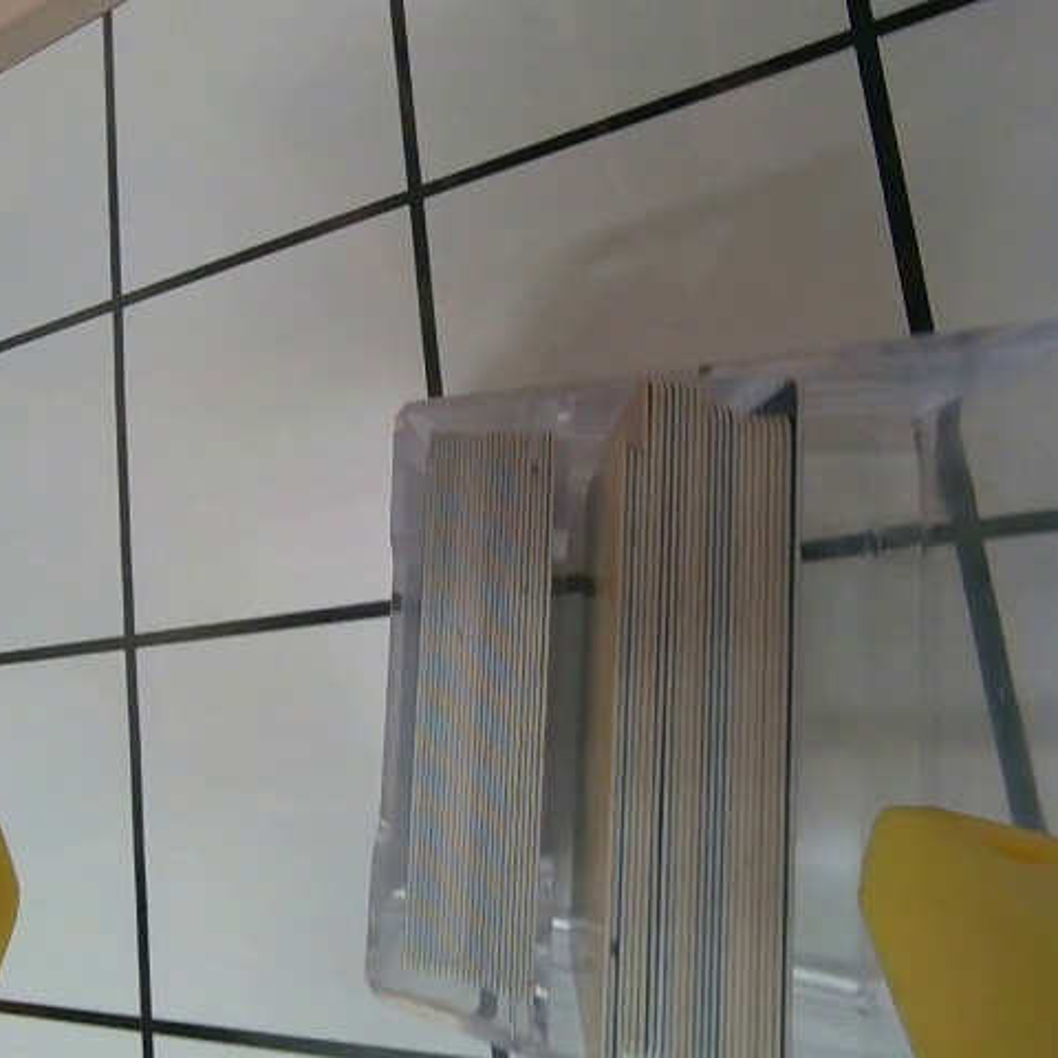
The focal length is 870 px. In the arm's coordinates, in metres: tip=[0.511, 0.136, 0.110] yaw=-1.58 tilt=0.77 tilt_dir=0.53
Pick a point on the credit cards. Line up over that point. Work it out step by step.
Credit cards: pixel (682, 730)
Going straight down, the gripper lands at: (643, 780)
Offset right in the image ≈ 0.019 m
Offset up in the image ≈ 0.011 m
Image right, in the arm's axes = (cos(yaw), sin(yaw)) = (cos(-1.58), sin(-1.58)) = (-0.009, -1.000)
Image up, in the arm's axes = (-sin(yaw), cos(yaw)) = (1.000, -0.009)
Move = offset right × image right + offset up × image up = 0.019 × (-0.009, -1.000) + 0.011 × (1.000, -0.009) = (0.011, -0.019) m
Goal = tip + move = (0.511, 0.136) + (0.011, -0.019) = (0.522, 0.117) m
Distance to move = √(0.011² + (-0.019)²) = 0.022 m
Lined up already (within 0.02 m)? 0.022 ≥ 0.02, so no
